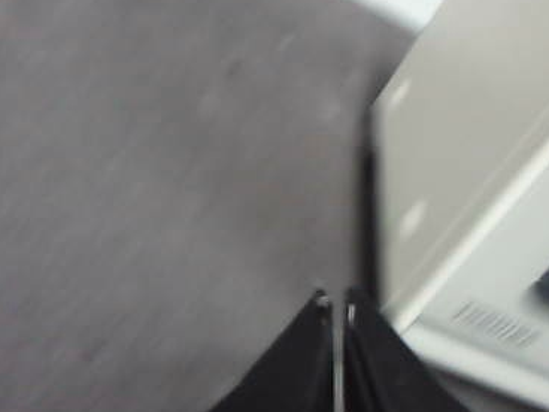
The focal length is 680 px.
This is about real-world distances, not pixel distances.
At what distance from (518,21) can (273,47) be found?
258mm

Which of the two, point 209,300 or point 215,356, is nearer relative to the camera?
point 215,356

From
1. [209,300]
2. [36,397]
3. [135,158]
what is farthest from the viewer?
[135,158]

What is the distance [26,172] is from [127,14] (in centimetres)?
18.3

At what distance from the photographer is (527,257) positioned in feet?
0.89

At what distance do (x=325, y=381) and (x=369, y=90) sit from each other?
18.55 inches

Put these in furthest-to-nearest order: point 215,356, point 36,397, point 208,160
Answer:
point 208,160 → point 215,356 → point 36,397

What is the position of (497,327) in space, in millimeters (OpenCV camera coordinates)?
(99, 54, 299)

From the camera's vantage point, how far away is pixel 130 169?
34.6 centimetres

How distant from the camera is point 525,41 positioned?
28.1 centimetres

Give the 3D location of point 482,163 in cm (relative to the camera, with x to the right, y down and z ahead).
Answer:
(8.7, -1.8, 27.7)

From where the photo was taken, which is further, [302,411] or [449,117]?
[449,117]

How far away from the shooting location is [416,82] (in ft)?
1.28

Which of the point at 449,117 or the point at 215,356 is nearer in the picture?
the point at 215,356

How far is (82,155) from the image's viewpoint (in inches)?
13.26

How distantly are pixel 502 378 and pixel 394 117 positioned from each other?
164mm

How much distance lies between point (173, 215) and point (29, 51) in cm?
12.9

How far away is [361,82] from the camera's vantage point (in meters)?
0.55

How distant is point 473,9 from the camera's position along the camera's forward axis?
0.35m

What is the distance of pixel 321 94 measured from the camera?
0.50 m

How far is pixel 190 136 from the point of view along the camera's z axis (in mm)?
389

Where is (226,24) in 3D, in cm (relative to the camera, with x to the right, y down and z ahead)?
(-3.7, -13.9, 51.4)

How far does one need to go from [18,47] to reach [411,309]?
0.821 feet
